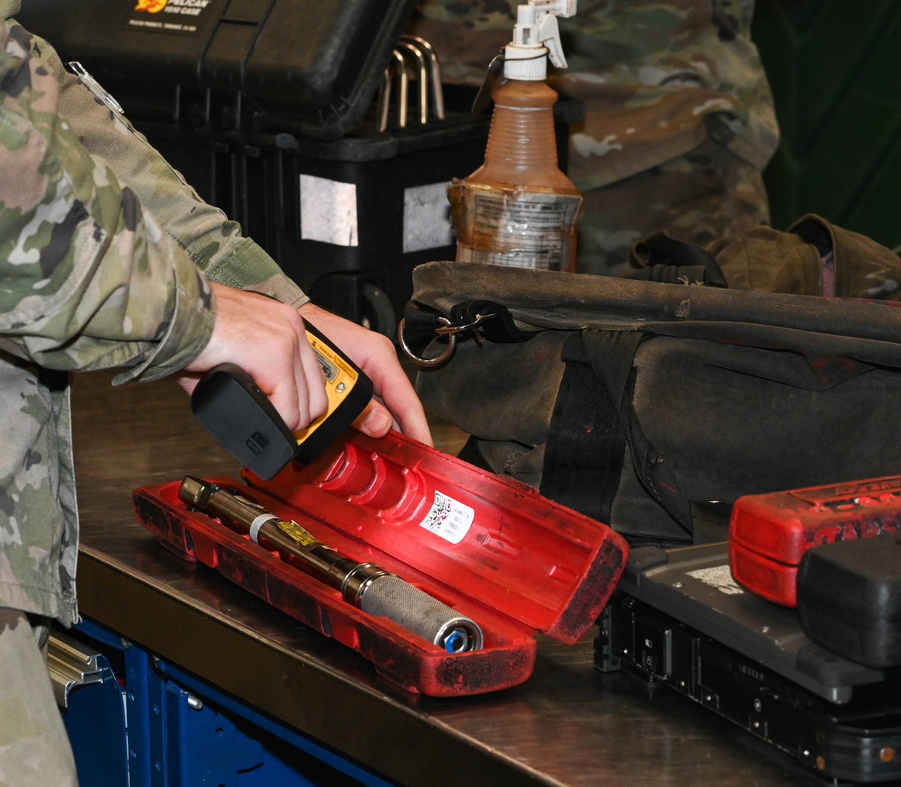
Operator: What is the true length of the open red tool case lid at <419, 545>, not its size in pixels?
Robot: ~0.3 m
Operator: The yellow and black barcode scanner vs the black webbing strap at <603, 431>, which is nearer the lens?
Robot: the yellow and black barcode scanner
Operator: depth of the open red tool case lid at <419, 545>
Robot: ~1.4 m
